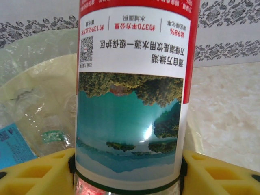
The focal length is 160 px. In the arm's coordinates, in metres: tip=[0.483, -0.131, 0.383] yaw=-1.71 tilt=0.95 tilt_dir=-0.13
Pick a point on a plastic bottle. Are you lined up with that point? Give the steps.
Plastic bottle: pixel (130, 101)
Where the gripper would land if lowered straight down: (128, 156)
Gap right in the picture ≈ 0.001 m
Gap up in the picture ≈ 0.014 m
Picture right, in the arm's axes = (cos(yaw), sin(yaw)) = (cos(-1.71), sin(-1.71)) = (-0.139, -0.990)
Picture up, in the arm's axes = (-sin(yaw), cos(yaw)) = (0.990, -0.139)
Move = gap right × picture right + gap up × picture up = 0.001 × (-0.139, -0.990) + 0.014 × (0.990, -0.139) = (0.014, -0.003) m
Goal = tip + move = (0.483, -0.131) + (0.014, -0.003) = (0.497, -0.134) m
Length of the move = √(0.014² + (-0.003)²) = 0.014 m
Lined up (within 0.02 m)? 0.014 < 0.02, so yes
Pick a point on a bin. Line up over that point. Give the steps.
Bin: pixel (36, 81)
Where the gripper would land if lowered straight down: (128, 156)
Gap right in the picture ≈ -0.132 m
Gap up in the picture ≈ 0.114 m
Picture right, in the arm's axes = (cos(yaw), sin(yaw)) = (cos(-1.71), sin(-1.71)) = (-0.139, -0.990)
Picture up, in the arm's axes = (-sin(yaw), cos(yaw)) = (0.990, -0.139)
Move = gap right × picture right + gap up × picture up = -0.132 × (-0.139, -0.990) + 0.114 × (0.990, -0.139) = (0.131, 0.115) m
Goal = tip + move = (0.483, -0.131) + (0.131, 0.115) = (0.614, -0.016) m
Length of the move = √(0.131² + 0.115²) = 0.174 m
Already lined up (within 0.02 m)? 0.174 ≥ 0.02, so no
